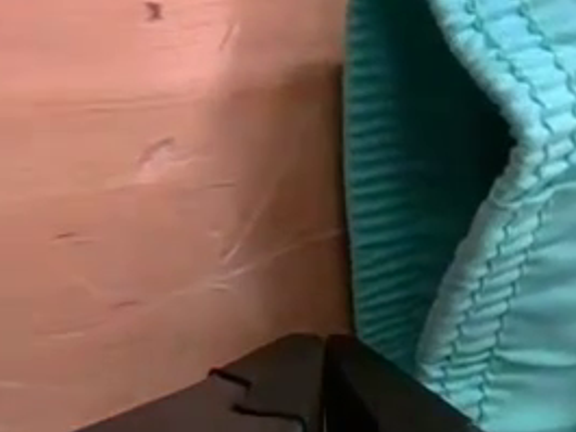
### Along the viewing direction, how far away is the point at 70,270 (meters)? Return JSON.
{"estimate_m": 0.09}

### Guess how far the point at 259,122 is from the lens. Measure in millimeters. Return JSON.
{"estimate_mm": 97}

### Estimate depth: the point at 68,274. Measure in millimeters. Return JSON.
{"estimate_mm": 86}

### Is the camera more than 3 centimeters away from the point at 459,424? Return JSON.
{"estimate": true}

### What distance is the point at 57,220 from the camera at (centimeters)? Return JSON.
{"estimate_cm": 8}

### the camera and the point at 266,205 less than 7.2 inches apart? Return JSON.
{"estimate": true}

